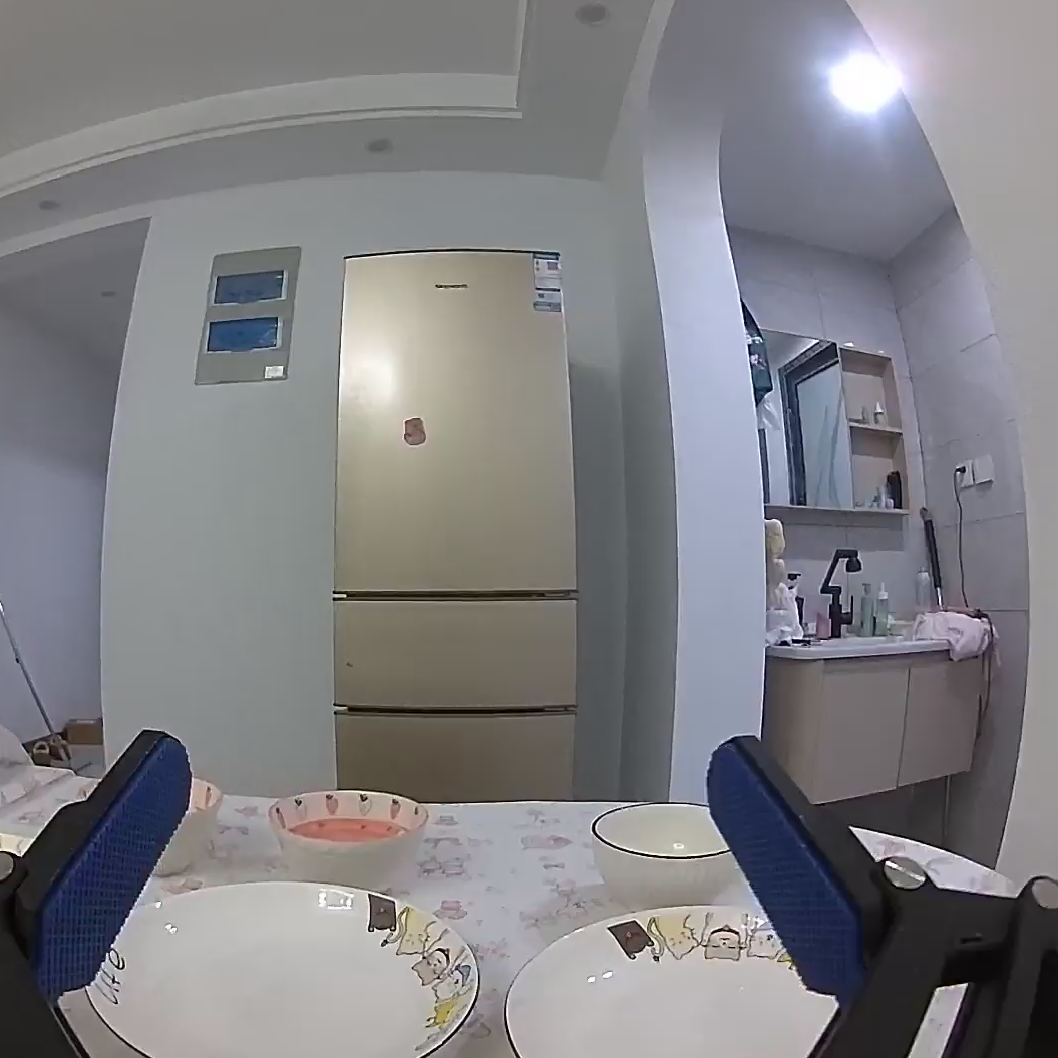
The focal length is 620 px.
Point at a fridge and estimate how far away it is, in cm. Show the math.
Position in the image: (454, 470)
Edge pixels: (336, 526), (574, 526)
Size in the image = 574 - 336 = 238 px
Physical size: about 51.2 cm
Depth = focal length * physical size / size in the image = 620 * 51.2 / 238 = 133.4 cm
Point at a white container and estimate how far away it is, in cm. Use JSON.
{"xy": [644, 859], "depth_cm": 33.4}
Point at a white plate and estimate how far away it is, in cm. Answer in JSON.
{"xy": [282, 991], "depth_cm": 27.1}
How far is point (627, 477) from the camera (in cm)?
181.3
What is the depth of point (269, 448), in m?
1.862
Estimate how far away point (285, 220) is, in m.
1.914
